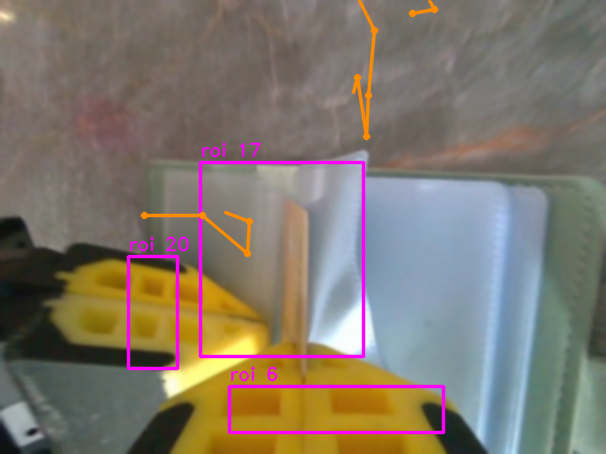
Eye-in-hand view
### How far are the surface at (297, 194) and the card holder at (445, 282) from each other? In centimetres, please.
approx. 6 centimeters

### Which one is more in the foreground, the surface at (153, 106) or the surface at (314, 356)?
the surface at (314, 356)

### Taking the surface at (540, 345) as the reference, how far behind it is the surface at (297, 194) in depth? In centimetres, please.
approx. 4 centimeters

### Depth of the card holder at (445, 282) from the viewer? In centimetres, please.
approx. 10 centimeters

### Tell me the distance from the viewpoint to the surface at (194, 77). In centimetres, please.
approx. 17 centimeters

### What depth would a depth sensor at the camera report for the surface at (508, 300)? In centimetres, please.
approx. 9 centimeters

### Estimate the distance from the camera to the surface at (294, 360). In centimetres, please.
approx. 8 centimeters

